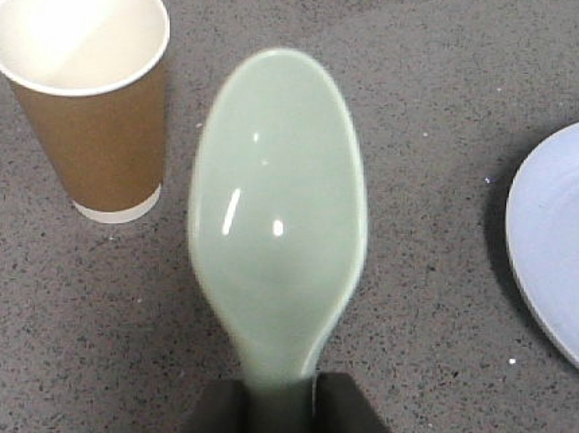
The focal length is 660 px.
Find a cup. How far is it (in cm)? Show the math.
Location: (77, 34)
Edge pixels: (32, 126), (165, 50)
Apparent size = sqrt((165 - 32)**2 + (126 - 50)**2) = 153 px
Actual size ~ 7.9 cm
Distance = focal length * actual size / apparent size = 660 * 7.9 / 153 = 34.1 cm
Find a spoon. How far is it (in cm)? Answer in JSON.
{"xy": [278, 195], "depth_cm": 12.5}
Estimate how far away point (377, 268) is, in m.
0.412
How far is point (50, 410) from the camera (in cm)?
35.5
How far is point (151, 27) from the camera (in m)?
0.340
